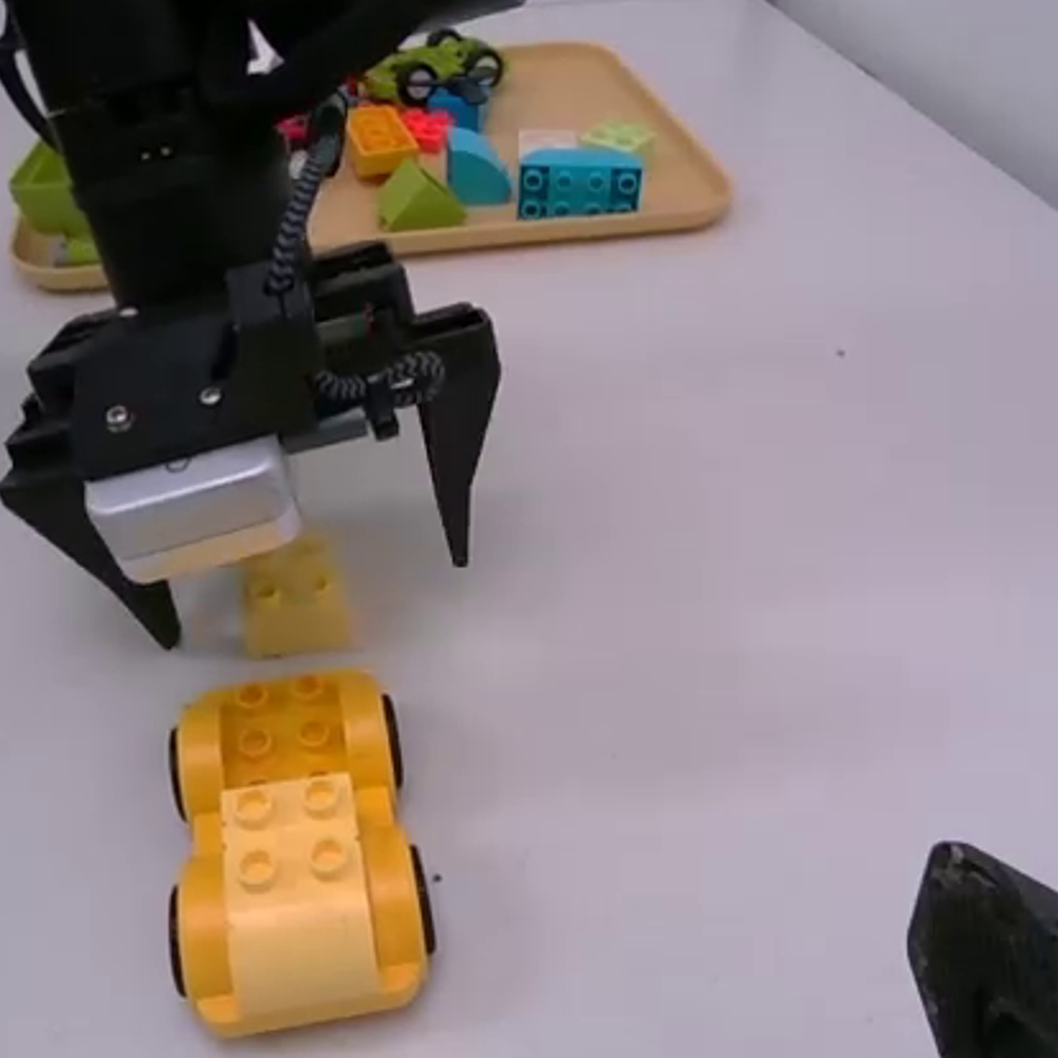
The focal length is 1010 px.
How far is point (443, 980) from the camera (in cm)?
24.8
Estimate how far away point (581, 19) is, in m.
0.786
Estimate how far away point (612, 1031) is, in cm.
23.8
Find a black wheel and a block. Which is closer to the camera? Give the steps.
Black wheel: pixel (430, 941), depth ≈ 23.8 cm
Block: pixel (476, 175), depth ≈ 53.3 cm
Compare the depths: 23.8 < 53.3
Answer: black wheel
